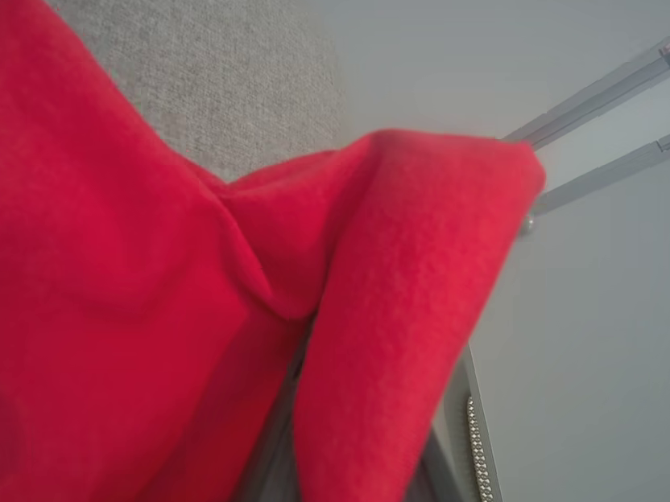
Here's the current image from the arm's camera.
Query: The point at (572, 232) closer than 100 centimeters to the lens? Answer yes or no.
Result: yes
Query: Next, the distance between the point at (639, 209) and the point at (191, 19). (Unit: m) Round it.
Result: 0.58
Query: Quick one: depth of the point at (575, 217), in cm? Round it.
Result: 58
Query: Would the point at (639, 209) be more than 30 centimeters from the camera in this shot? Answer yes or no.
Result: yes
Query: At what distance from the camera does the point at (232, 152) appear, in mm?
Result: 165
